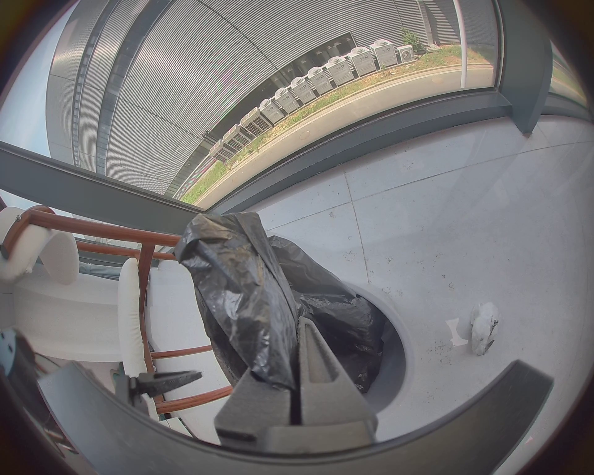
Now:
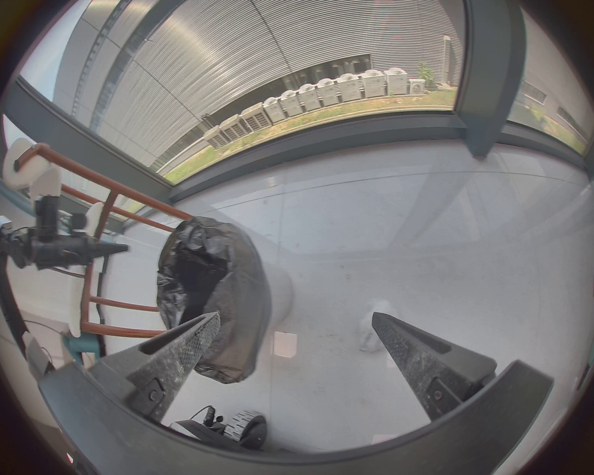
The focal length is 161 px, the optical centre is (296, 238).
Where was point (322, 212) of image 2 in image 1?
[408, 218]
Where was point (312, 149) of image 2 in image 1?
[372, 145]
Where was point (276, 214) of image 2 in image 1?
[352, 228]
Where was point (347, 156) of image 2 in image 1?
[412, 148]
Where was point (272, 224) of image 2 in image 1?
[350, 240]
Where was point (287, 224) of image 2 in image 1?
[369, 237]
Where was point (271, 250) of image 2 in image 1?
[357, 271]
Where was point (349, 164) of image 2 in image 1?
[418, 158]
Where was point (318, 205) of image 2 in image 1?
[400, 210]
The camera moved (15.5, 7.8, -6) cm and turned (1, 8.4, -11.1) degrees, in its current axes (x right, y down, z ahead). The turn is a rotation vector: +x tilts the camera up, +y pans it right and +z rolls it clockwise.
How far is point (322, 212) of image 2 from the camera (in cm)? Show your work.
In image 1: (408, 218)
Lens distortion: too large to triangulate
Depth ≈ 44.9 cm
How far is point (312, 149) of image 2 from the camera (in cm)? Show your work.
In image 1: (372, 145)
Lens distortion: too large to triangulate
Depth ≈ 51.0 cm
